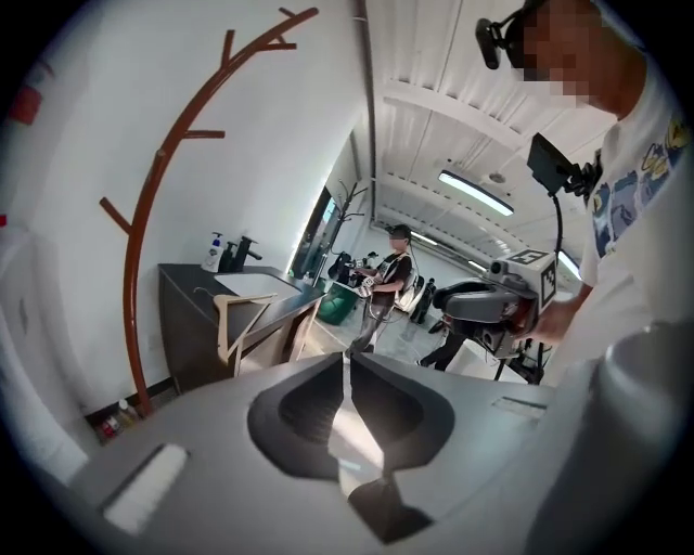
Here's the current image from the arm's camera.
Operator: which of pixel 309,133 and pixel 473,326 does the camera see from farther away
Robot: pixel 309,133
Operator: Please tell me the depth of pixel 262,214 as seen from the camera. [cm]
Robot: 89.1
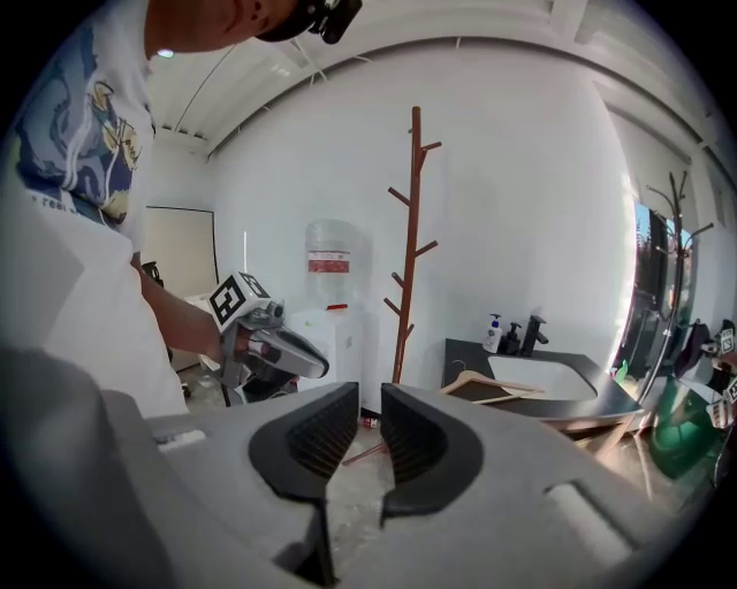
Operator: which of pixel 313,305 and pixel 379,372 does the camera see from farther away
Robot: pixel 379,372
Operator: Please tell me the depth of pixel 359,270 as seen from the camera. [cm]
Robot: 97.8
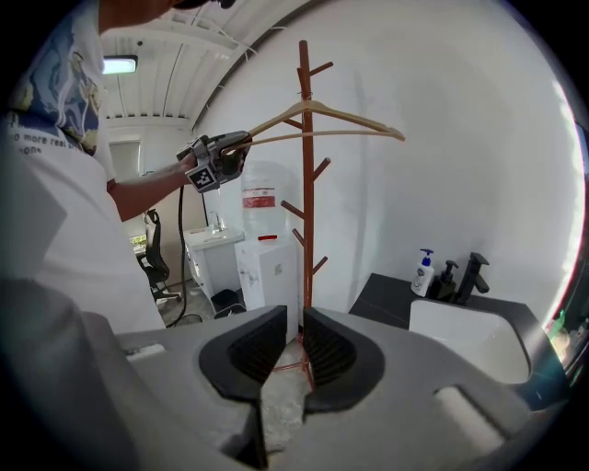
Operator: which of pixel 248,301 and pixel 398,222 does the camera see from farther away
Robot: pixel 248,301
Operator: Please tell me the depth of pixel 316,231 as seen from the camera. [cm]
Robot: 77.6
